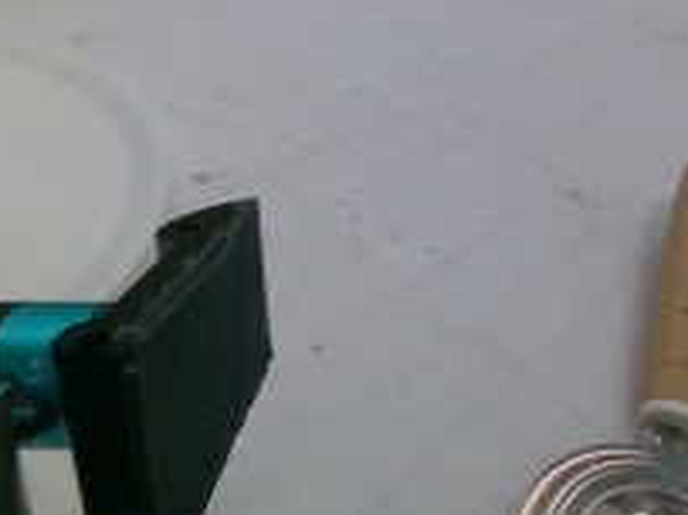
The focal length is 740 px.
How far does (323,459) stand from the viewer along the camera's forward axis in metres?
0.199

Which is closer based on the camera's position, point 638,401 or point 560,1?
point 638,401

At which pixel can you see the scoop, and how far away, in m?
[662,448], 0.202 m

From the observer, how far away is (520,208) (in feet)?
0.925

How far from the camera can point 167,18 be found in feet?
1.228

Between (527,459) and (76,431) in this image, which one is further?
(527,459)

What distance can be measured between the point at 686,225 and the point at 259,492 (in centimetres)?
16.4

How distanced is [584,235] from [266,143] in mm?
131

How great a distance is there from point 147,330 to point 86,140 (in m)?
0.224

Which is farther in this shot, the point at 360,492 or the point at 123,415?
the point at 360,492

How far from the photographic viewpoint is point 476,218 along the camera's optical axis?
0.276 metres

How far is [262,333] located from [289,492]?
0.103m

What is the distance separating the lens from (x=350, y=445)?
0.202 meters

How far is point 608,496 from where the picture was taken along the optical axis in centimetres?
19.3

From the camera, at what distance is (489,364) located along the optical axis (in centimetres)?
22.5

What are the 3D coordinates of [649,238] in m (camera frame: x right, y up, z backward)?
(0.119, 0.007, -0.274)

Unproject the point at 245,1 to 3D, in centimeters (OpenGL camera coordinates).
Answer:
(-5.1, 13.6, -39.5)

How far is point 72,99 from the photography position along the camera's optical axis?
0.296 m
